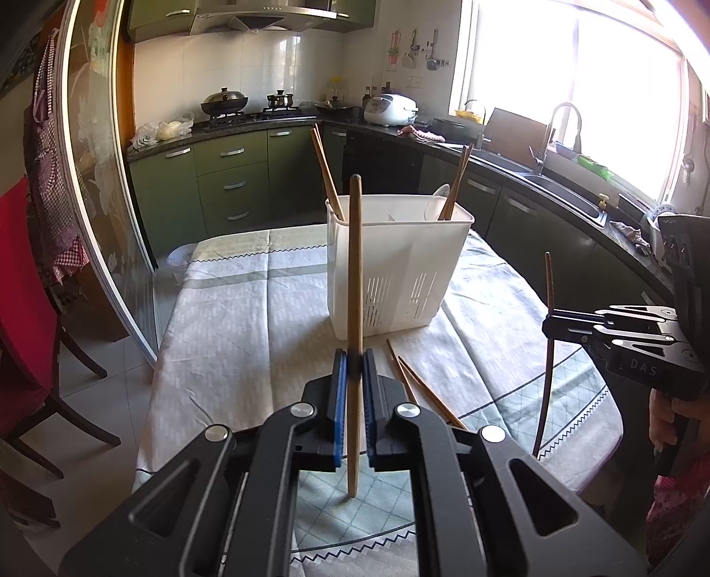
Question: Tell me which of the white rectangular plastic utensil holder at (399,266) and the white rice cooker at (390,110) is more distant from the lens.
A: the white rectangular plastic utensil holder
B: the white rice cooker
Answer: B

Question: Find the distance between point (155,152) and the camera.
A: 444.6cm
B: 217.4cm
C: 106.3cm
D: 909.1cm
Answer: C

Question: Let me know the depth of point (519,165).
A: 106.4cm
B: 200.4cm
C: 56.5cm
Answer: A

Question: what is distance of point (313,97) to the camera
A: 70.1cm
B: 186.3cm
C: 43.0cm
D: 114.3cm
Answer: B

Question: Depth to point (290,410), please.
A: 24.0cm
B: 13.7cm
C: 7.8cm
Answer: C

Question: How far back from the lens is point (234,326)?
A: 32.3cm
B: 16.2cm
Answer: A

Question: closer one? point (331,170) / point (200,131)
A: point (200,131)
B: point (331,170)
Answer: A

